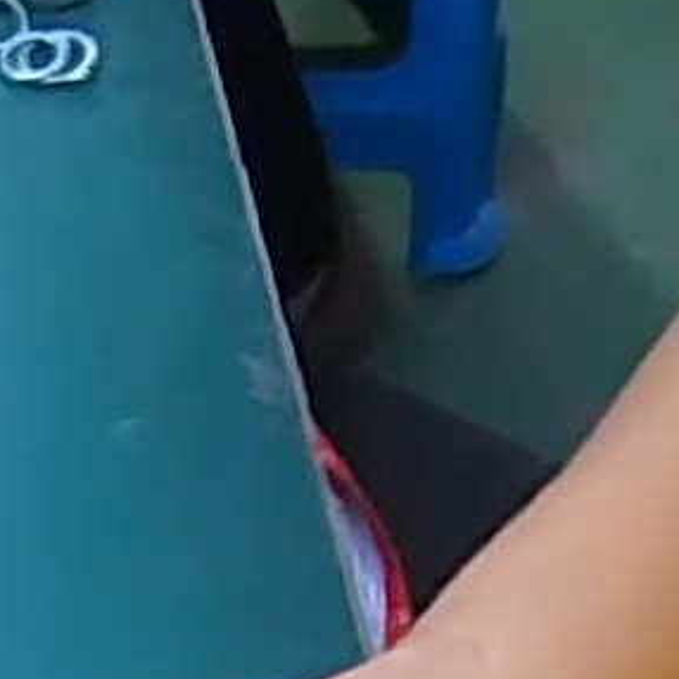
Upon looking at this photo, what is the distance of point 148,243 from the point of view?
45.0 cm

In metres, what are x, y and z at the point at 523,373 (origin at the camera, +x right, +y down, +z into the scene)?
(0.147, 0.026, 1.433)

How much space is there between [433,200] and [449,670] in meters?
1.070

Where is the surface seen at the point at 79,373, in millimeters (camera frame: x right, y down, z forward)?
(-63, 9, 420)

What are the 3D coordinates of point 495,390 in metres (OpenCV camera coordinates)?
(0.122, 0.039, 1.418)

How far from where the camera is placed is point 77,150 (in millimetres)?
468

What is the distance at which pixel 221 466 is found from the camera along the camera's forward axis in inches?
15.95

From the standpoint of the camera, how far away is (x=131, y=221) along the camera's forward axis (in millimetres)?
453

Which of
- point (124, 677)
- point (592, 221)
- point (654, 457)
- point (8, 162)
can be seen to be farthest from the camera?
point (592, 221)

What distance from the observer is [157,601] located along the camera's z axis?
1.254 ft

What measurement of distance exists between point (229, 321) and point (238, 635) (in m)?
0.086

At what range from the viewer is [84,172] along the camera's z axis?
0.463 metres

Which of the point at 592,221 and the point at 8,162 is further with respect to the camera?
the point at 592,221

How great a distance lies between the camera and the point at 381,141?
1.280 metres

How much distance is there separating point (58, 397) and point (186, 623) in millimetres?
68

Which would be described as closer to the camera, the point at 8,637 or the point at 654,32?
the point at 8,637

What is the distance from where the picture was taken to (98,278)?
17.34 inches

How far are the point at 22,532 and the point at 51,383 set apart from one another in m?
0.043

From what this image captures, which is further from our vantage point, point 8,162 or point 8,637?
point 8,162

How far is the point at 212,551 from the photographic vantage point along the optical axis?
39.0 cm

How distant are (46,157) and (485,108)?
90.3 cm

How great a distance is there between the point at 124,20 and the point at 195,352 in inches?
4.93

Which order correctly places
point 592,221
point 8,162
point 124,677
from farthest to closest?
point 592,221, point 8,162, point 124,677
